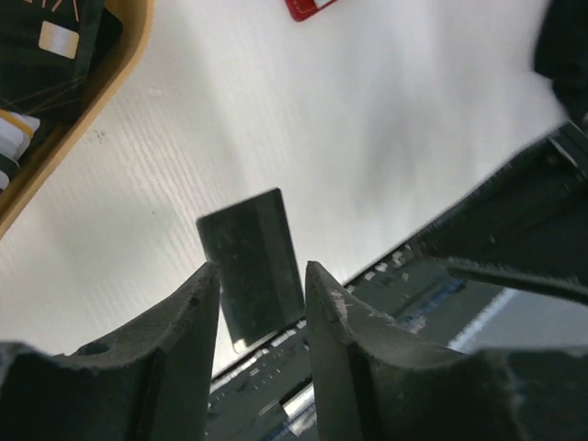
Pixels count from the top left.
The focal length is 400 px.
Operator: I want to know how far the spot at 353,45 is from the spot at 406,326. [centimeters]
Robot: 21 cm
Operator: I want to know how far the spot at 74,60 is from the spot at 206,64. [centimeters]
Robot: 7 cm
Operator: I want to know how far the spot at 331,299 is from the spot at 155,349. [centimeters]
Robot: 5 cm
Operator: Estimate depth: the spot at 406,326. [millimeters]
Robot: 314 mm
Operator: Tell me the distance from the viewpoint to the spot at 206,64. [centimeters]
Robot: 19 cm
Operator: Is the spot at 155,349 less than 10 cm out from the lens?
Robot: Yes
